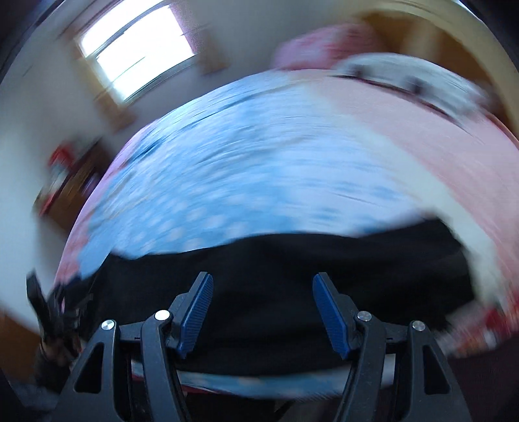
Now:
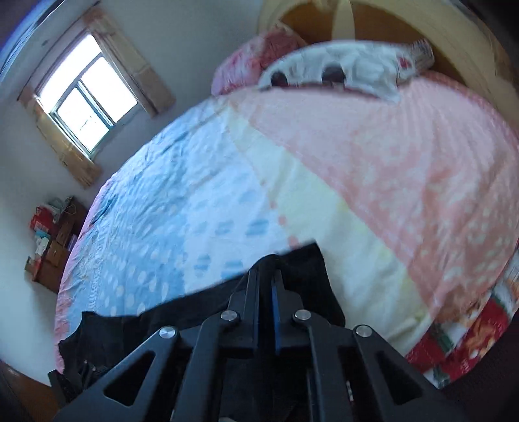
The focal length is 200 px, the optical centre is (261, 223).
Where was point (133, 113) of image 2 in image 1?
[183, 67]
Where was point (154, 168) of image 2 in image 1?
[218, 119]
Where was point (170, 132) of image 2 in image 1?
[231, 92]
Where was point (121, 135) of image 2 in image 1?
[166, 86]
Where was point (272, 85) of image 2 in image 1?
[353, 76]
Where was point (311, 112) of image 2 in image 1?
[399, 113]
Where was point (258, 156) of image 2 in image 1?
[359, 135]
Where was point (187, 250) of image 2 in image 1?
[294, 200]
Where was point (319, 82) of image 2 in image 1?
[403, 89]
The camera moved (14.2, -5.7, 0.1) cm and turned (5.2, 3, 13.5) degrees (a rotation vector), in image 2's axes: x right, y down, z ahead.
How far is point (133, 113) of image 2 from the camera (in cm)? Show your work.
In image 1: (183, 67)
Lens distortion: too large to triangulate
Depth ≈ 165.3 cm
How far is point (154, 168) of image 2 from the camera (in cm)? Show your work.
In image 1: (218, 119)
Lens distortion: too large to triangulate
Depth ≈ 69.7 cm
